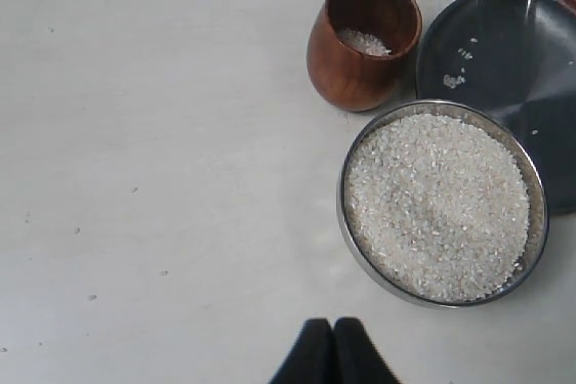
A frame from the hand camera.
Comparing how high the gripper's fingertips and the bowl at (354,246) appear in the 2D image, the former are lower.
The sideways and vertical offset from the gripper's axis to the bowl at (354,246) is 0.014m to the right and 0.045m down.
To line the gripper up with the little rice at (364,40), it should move 0.027m to the right and 0.067m up.
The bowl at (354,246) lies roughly 0.180m from the fingertips.
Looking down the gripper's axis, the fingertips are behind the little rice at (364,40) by 0.307m.
